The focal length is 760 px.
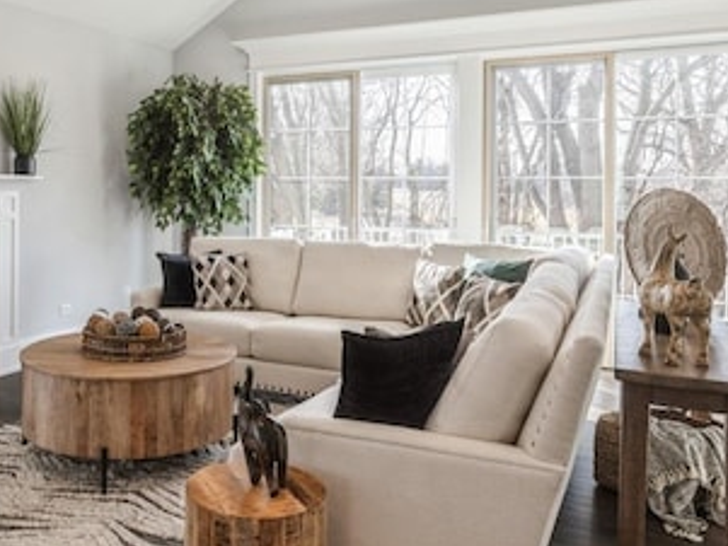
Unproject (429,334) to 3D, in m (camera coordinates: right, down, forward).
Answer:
(0.19, 0.19, 2.56)

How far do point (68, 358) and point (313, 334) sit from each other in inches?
61.6

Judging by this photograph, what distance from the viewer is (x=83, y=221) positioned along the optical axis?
5982 millimetres

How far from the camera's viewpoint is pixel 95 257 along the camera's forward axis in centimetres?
616

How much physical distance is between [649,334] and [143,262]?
15.8 ft

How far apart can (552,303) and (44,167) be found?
4075 millimetres

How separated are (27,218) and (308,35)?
2823 millimetres

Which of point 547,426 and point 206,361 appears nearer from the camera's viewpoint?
point 547,426

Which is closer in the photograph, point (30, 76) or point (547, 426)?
point (547, 426)

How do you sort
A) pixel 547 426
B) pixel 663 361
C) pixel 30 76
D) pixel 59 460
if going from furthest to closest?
pixel 30 76 > pixel 59 460 > pixel 663 361 > pixel 547 426

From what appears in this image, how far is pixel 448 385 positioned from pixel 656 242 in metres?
1.14

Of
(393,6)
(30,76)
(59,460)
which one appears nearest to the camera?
(59,460)

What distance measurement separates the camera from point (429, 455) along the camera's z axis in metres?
2.38

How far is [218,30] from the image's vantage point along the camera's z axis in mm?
6794

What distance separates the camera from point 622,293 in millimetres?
6128

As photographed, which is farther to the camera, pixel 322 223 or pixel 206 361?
pixel 322 223

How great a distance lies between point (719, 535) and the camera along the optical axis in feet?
11.3

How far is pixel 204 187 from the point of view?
6.06 m

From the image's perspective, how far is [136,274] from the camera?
267 inches

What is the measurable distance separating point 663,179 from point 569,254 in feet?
5.79

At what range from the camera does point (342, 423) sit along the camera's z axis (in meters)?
2.50

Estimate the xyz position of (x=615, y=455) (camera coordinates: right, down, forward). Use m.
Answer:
(1.03, 0.76, 3.69)

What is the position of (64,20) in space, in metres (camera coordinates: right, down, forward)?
(-2.34, -1.98, 5.51)
